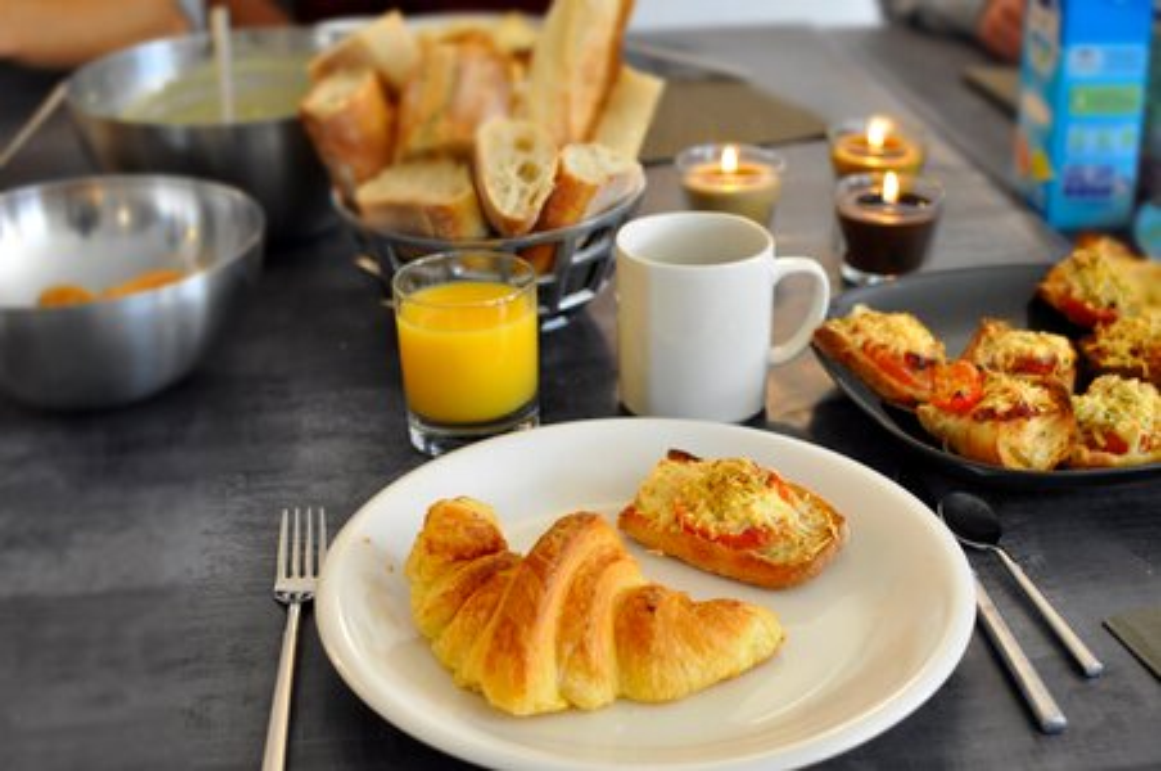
Please estimate how far the bread slice with topping near x=733, y=520 lies from the bread basket near x=550, y=286.
25.8 cm
What would a ruler say the bread slice with topping near x=733, y=520 is, lengthwise?
9.8 cm
How far do you reckon the croissant near x=568, y=618 is from the metal pot near x=206, y=142?
55.2 cm
Looking at this photo, is the metal pot near x=206, y=142 or the croissant near x=568, y=618 farther from where the picture was taken?
the metal pot
How long is the croissant near x=568, y=618, as best you can tell?
15.8 cm
